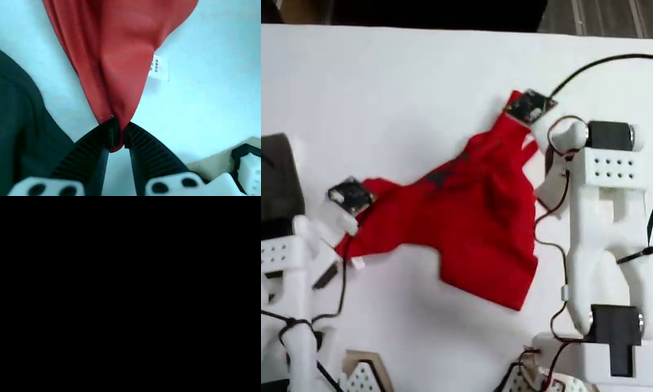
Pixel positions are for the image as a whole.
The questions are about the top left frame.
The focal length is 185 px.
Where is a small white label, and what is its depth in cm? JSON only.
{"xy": [157, 67], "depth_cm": 12.8}
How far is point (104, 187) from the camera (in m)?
0.178
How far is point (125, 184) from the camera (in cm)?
17.6
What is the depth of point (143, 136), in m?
0.111
